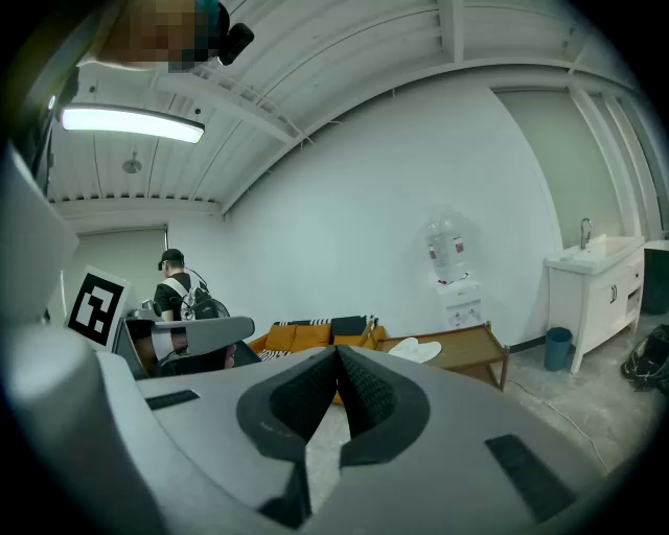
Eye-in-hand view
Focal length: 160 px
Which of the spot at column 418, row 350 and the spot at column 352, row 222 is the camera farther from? The spot at column 352, row 222.
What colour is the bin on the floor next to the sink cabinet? The bin is a dark blue.
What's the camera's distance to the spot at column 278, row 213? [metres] About 1.98 metres.
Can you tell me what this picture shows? A wide-angle view past a grey gripper shows a white-walled room with a sofa with orange cushions, a wooden table, a water dispenser, a sink cabinet and a person wearing a cap and a backpack.
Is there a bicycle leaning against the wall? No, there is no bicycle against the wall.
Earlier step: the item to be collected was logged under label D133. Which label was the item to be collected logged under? It was logged under label D133.
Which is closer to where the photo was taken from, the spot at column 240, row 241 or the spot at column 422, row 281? The spot at column 422, row 281.
